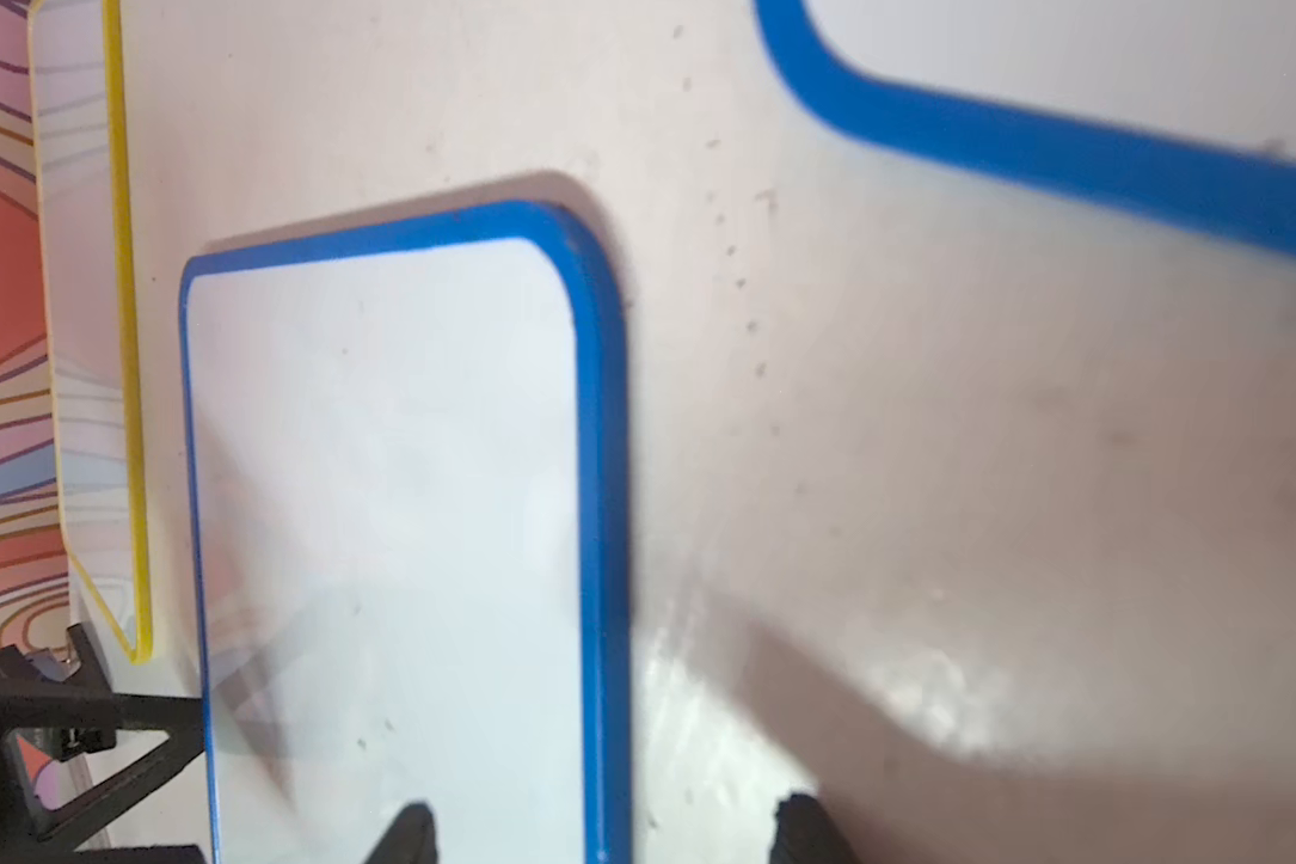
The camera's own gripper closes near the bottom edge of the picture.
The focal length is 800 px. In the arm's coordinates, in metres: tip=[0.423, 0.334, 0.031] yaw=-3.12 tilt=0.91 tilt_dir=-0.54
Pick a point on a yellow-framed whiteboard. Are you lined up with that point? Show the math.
Yellow-framed whiteboard: at (77, 7)
Where the gripper would land if lowered vertically: (729, 788)
Offset right in the image: about -0.367 m
Offset up in the image: about 0.202 m
Image right, in the arm's axes = (cos(yaw), sin(yaw)) = (cos(-3.12), sin(-3.12)) = (-1.000, -0.022)
Image up, in the arm's axes = (-sin(yaw), cos(yaw)) = (0.022, -1.000)
Move = offset right * image right + offset up * image up = -0.367 * (-1.000, -0.022) + 0.202 * (0.022, -1.000) = (0.371, -0.194) m
Target = tip + move = (0.423, 0.334) + (0.371, -0.194) = (0.794, 0.140) m
Distance to move = sqrt(0.371^2 + (-0.194)^2) = 0.419 m
Lined up (within 0.02 m)? 0.419 >= 0.02, so no
